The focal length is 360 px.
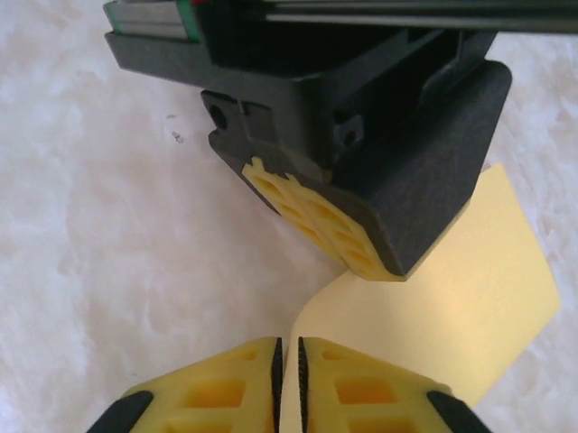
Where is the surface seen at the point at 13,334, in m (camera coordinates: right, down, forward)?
(-0.089, 0.037, 0.113)

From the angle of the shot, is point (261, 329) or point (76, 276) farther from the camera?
point (261, 329)

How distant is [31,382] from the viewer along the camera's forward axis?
112 millimetres

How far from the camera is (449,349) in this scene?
0.567ft

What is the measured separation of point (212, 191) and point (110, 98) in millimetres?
56

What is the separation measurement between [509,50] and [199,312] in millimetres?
299

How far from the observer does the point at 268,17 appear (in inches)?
2.14

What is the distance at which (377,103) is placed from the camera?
0.064m

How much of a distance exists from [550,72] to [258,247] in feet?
0.974

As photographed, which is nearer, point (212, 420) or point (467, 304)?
point (212, 420)

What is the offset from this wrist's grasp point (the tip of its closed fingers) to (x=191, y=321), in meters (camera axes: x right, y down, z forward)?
(-0.038, 0.003, 0.042)

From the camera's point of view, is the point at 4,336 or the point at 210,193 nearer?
the point at 4,336

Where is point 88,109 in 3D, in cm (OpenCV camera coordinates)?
(-7.9, -4.4, 14.0)

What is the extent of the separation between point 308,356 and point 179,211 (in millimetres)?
89

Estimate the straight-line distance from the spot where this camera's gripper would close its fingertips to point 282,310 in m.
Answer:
0.057

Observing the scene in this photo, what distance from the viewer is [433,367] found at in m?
0.166

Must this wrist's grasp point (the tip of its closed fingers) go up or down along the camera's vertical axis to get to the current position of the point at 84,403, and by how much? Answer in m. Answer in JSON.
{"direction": "down", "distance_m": 0.025}

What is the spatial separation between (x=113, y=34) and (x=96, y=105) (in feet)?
0.223

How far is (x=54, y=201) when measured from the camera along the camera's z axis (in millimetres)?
127

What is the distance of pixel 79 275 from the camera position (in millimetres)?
124

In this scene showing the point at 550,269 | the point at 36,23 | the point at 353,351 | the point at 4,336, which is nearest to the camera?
the point at 353,351

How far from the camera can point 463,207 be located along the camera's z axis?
99 mm

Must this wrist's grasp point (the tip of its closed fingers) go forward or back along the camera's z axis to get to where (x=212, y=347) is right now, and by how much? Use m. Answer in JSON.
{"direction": "forward", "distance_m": 0.042}

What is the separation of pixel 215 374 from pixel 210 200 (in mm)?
90

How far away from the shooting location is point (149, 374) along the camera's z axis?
12.5 centimetres

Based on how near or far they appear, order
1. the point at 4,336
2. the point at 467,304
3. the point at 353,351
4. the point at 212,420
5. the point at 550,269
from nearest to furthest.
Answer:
the point at 212,420 < the point at 353,351 < the point at 4,336 < the point at 467,304 < the point at 550,269

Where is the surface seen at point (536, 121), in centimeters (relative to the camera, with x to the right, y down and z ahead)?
(18.5, -7.4, 26.3)
